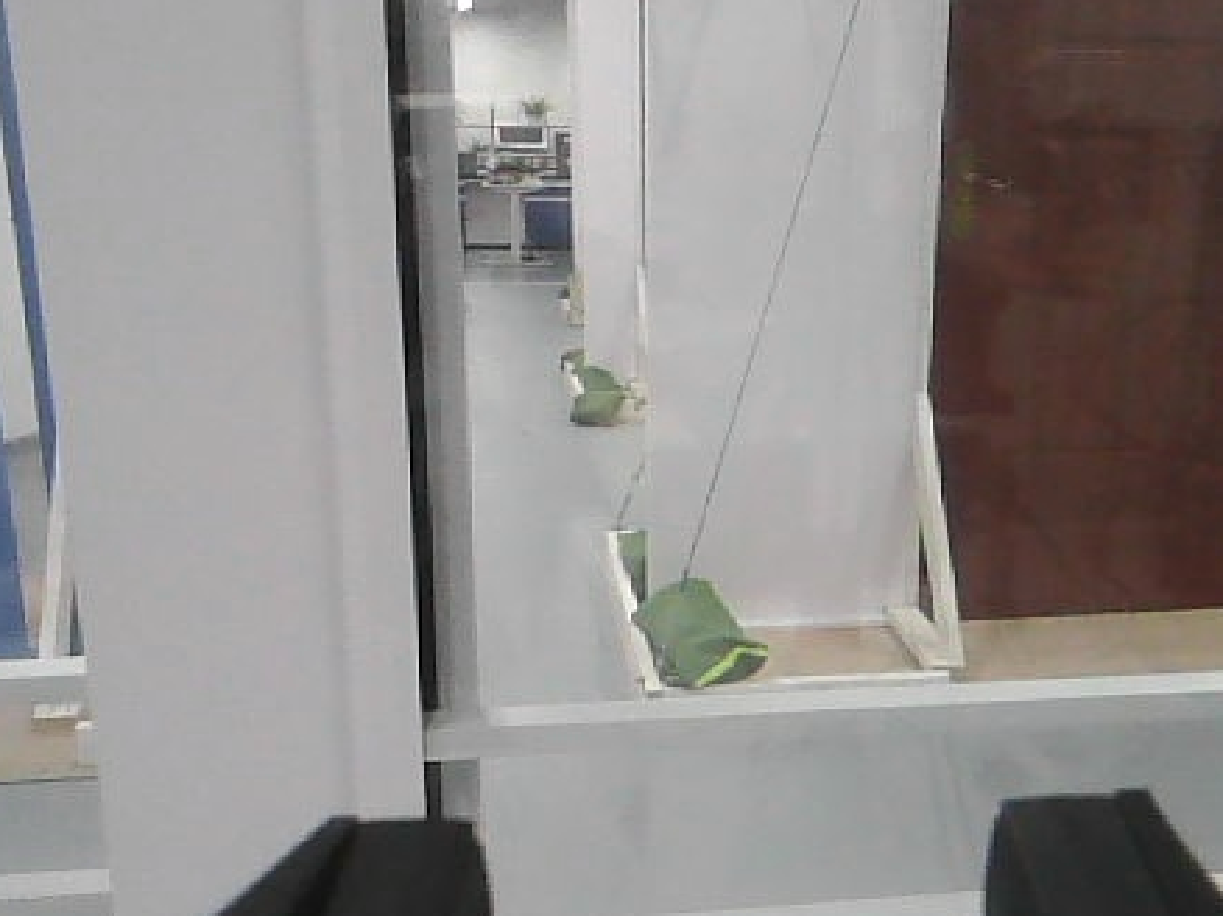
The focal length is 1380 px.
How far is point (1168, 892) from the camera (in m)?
0.101
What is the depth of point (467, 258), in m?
0.357
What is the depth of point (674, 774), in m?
0.386
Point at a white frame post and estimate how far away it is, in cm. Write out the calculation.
Pixel: (255, 434)
Edge pixels: (63, 452), (406, 430)
Apparent span = √((406 − 63)² + (452 − 430)²) = 344 px
Actual span ≈ 8.3 cm
Depth = focal length × actual span / apparent span = 1380 × 8.3 / 344 = 33.3 cm
